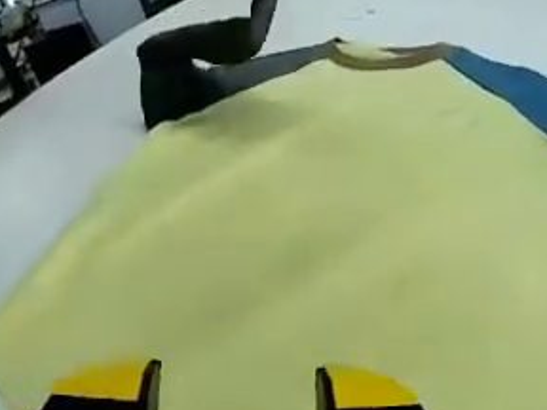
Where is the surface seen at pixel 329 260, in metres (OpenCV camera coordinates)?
(0.030, 0.030, 0.212)

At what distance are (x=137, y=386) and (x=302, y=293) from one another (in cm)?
12.5

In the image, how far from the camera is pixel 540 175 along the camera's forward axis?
216 millimetres

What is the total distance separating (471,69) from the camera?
1.070 feet

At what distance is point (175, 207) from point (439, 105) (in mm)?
219

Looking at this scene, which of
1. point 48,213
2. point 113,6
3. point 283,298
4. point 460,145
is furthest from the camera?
point 113,6

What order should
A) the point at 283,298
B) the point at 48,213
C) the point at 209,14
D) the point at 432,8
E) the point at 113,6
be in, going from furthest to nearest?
1. the point at 113,6
2. the point at 209,14
3. the point at 432,8
4. the point at 48,213
5. the point at 283,298

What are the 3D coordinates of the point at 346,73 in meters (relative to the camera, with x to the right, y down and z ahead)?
(0.071, -0.124, 0.362)

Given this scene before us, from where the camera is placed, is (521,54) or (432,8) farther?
(432,8)

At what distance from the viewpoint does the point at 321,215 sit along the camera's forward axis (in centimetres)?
23.8

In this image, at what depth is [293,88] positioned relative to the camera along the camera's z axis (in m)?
0.358

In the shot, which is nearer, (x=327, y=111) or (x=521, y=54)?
(x=327, y=111)

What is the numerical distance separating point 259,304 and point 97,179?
0.205 m

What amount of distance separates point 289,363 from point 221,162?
0.168 m

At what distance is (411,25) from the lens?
440 millimetres

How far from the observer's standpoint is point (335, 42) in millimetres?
413

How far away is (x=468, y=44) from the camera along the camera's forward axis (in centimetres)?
37.7

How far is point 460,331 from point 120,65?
22.44 inches

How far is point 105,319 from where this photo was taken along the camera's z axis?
0.209 metres

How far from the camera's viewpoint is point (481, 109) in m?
0.282

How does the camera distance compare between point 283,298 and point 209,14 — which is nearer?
point 283,298

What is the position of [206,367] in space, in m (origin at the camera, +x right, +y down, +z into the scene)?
(-0.031, 0.078, 0.180)

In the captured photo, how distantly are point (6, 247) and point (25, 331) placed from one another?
4.20 inches
